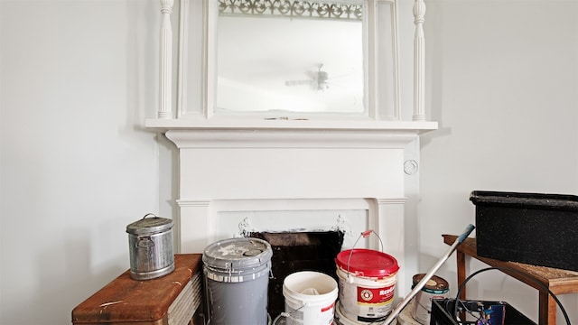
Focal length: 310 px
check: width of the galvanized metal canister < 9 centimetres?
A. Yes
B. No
B
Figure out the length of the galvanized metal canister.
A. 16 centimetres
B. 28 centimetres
B
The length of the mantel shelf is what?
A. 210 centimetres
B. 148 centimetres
B
